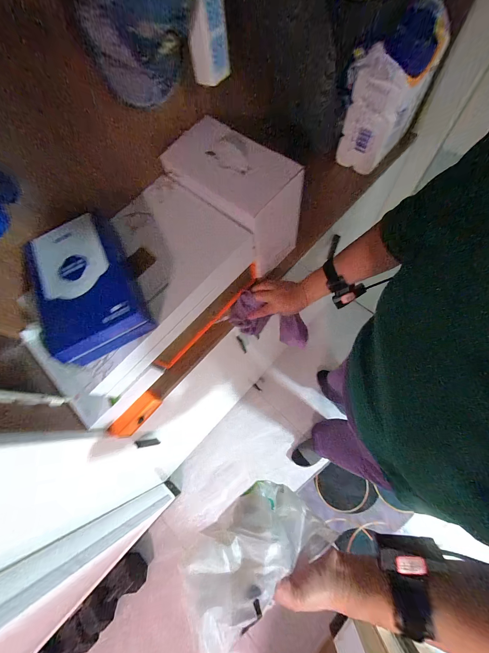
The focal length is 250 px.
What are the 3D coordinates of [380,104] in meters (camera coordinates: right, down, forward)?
(0.281, -0.453, 0.539)

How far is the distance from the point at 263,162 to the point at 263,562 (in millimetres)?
571

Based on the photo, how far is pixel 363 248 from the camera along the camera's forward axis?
465 millimetres

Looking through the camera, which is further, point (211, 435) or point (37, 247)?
point (211, 435)

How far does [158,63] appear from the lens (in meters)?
0.370

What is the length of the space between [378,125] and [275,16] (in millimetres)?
286

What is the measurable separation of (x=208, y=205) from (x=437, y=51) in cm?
56.4

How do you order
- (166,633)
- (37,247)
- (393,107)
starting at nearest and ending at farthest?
1. (37,247)
2. (393,107)
3. (166,633)

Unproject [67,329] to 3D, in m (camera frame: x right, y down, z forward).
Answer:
(-0.268, 0.008, 0.374)

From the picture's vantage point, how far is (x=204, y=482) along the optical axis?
119.2 cm

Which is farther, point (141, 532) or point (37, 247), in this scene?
point (141, 532)

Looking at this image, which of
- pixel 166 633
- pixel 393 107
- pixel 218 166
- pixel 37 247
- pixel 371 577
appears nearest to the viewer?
pixel 371 577

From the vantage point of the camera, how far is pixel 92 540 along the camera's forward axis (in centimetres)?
67.2

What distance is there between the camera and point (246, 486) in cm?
116.6

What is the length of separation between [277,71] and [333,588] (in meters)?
0.843

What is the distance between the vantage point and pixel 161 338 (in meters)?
0.425

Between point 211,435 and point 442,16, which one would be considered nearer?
point 442,16

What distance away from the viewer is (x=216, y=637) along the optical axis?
209 mm

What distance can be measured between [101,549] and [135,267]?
0.808m

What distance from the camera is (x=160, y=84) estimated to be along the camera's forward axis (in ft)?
1.318

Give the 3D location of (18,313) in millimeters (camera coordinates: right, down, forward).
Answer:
(-431, -20, 474)

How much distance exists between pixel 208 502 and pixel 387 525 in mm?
817

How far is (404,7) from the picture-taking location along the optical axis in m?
0.495
